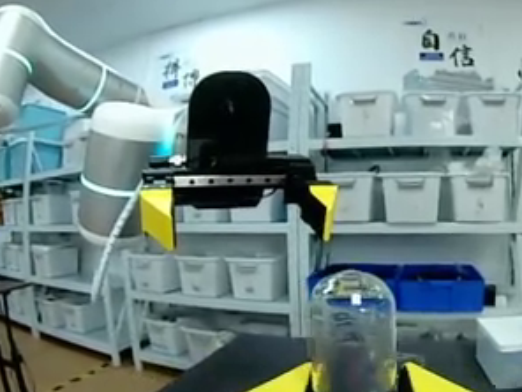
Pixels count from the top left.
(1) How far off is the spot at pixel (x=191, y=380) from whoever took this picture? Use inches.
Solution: ~19.2 in
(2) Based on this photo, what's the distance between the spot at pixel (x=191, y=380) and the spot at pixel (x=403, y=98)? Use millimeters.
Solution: ~1651 mm
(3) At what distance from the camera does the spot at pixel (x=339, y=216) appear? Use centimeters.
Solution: ~174.4 cm
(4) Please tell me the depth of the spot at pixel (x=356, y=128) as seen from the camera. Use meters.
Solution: ~1.767 m
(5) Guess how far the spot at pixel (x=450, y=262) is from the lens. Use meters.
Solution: ~2.005 m
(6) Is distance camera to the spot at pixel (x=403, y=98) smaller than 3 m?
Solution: yes
